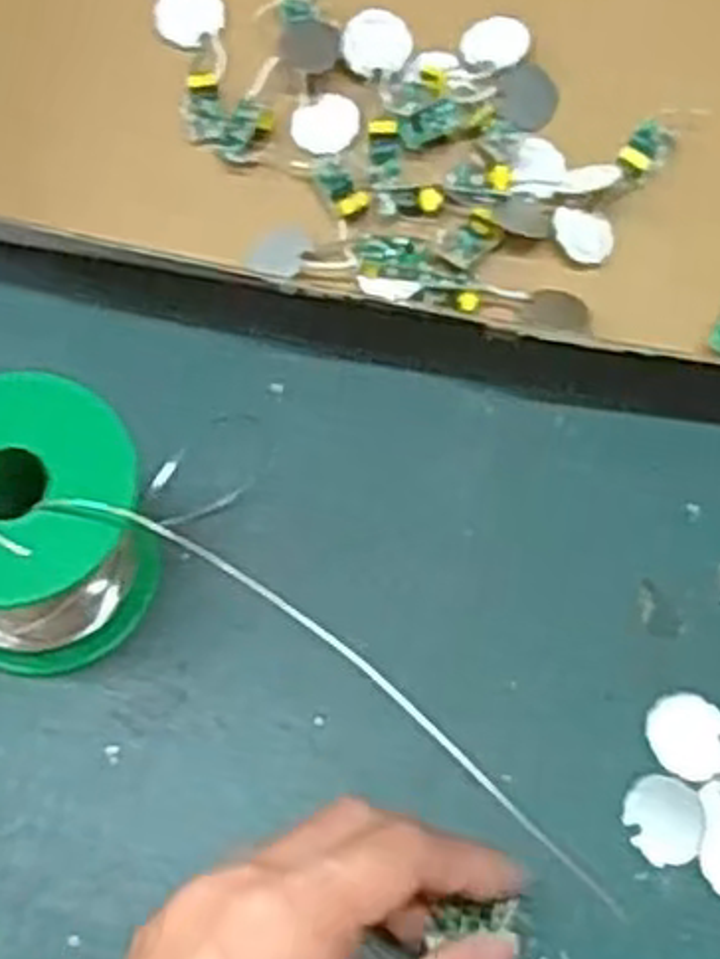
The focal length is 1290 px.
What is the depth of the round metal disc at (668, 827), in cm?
38.9
